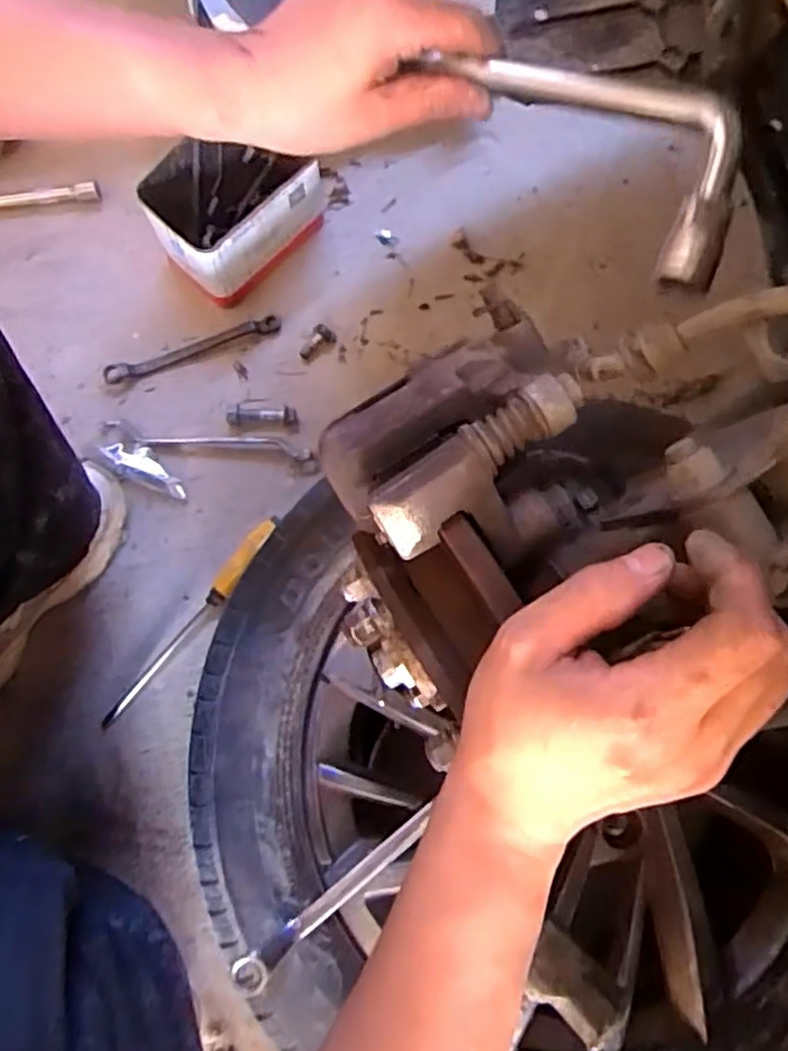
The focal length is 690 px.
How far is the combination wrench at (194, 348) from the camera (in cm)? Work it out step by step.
Opposite edges: (103, 379), (281, 322)
True size parallel to the image plane ≈ 20.3 cm
Size in pixels = sqrt((281 - 103)^2 + (379 - 322)^2) = 187 px
Depth = focal length * true size / size in pixels = 690 * 20.3 / 187 = 74.9 cm
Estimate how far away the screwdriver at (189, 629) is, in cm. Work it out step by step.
Opposite edges: (272, 518), (106, 729)
True size parallel to the image plane ≈ 26.8 cm
Size in pixels = sqrt((272 - 106)^2 + (729 - 518)^2) = 268 px
Depth = focal length * true size / size in pixels = 690 * 26.8 / 268 = 69.0 cm
